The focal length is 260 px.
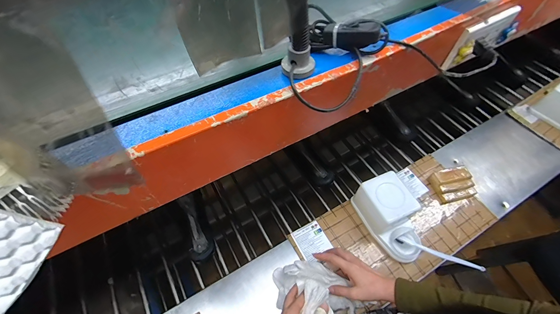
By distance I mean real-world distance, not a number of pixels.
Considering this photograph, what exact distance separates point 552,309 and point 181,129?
0.533 meters

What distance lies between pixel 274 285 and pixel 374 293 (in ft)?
0.739

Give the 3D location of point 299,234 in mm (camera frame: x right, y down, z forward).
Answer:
(49, 198, 653)

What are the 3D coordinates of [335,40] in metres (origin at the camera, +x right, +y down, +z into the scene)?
(0.062, -0.130, 0.287)

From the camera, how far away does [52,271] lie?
62.7 centimetres

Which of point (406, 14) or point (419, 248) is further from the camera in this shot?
point (419, 248)

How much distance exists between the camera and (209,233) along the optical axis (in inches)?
26.31

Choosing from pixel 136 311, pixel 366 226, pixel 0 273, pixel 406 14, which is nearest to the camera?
pixel 0 273

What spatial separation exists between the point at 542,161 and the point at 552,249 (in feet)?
1.017

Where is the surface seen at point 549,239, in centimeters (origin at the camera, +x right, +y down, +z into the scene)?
(89.6, 27.3, 85.2)

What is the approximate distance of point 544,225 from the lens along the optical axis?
1417mm

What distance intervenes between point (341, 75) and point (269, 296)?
1.671 ft

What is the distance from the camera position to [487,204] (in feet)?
2.306

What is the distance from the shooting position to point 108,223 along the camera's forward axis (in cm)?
29.3

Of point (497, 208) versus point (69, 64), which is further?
point (497, 208)

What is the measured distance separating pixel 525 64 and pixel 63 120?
1650 millimetres

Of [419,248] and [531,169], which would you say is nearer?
[419,248]

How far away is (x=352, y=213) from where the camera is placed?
677 mm

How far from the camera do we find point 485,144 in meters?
0.824

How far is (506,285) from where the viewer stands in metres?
1.249

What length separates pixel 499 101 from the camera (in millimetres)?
1039

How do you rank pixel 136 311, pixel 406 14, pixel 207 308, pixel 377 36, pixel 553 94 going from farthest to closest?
pixel 553 94 → pixel 136 311 → pixel 207 308 → pixel 406 14 → pixel 377 36

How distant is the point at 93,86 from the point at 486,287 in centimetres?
180.2
